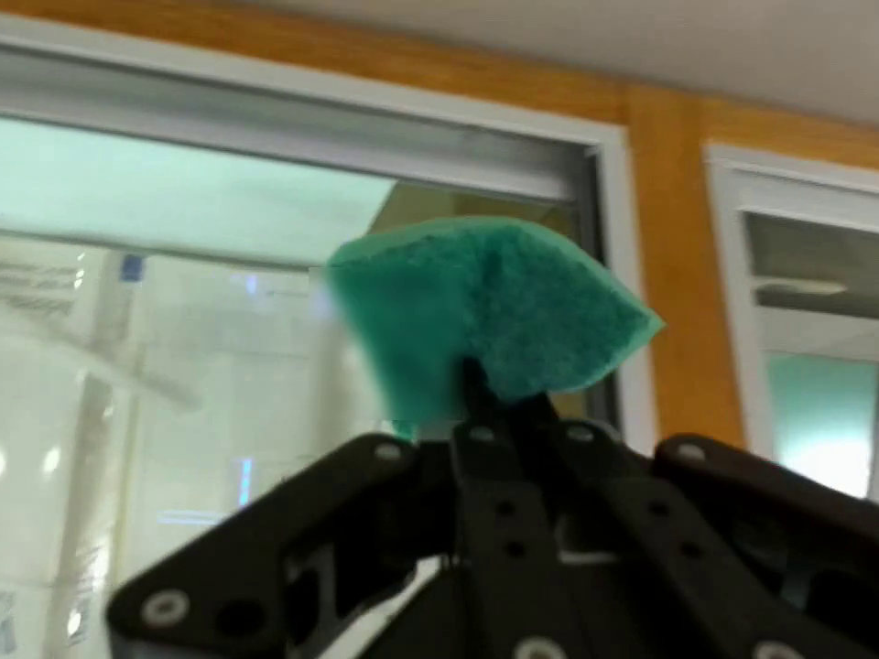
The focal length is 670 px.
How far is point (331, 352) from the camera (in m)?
0.413
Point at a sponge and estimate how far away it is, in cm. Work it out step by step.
Location: (499, 302)
Edges: (358, 340), (615, 277)
Size in pixels = √((615 - 358)² + (340 - 277)²) = 265 px
Actual size ≈ 6.0 cm
Distance = focal length × actual size / size in pixels = 670 × 6.0 / 265 = 15.2 cm
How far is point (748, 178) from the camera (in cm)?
30.7
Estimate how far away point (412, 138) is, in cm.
28.3
